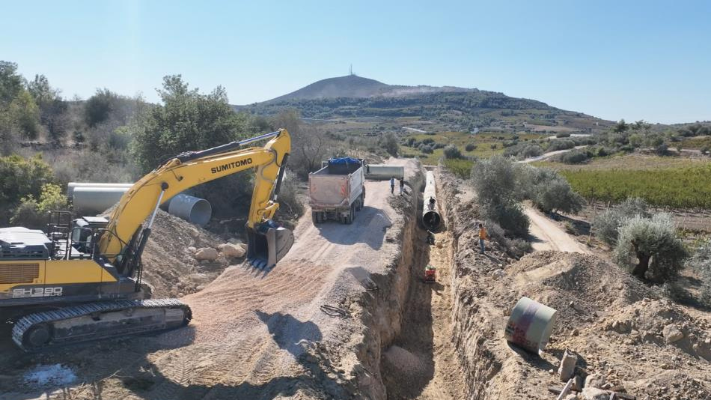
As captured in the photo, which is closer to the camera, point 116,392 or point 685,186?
point 116,392

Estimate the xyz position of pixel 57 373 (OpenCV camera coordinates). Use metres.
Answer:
(-5.68, 3.30, 9.16)

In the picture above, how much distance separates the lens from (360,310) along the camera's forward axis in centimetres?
1338

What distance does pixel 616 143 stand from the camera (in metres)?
72.1

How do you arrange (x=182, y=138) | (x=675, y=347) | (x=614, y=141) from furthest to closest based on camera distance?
(x=614, y=141), (x=182, y=138), (x=675, y=347)

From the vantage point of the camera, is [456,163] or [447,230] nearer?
[447,230]

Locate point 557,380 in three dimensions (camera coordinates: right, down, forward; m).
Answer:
(4.24, 3.77, 10.07)

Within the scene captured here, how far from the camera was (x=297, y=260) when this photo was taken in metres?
17.5

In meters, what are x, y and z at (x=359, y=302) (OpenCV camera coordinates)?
(0.12, 2.98, 13.93)

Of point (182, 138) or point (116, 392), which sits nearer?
point (116, 392)

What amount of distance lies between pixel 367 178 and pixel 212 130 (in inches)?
663

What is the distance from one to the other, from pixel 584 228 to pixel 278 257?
23.0 m

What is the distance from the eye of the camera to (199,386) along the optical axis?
9.45m

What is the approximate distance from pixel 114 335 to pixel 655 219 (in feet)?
68.8

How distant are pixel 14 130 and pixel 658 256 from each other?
1393 inches

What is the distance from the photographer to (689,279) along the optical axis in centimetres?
2098

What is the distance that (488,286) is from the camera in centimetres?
1591

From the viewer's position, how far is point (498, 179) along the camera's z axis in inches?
1102

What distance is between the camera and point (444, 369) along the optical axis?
1448 centimetres

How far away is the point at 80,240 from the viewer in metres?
11.2

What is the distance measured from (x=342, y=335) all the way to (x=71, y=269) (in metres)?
6.26

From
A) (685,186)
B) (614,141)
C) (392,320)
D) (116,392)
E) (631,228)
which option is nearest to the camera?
(116,392)

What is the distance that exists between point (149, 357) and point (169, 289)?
194 inches
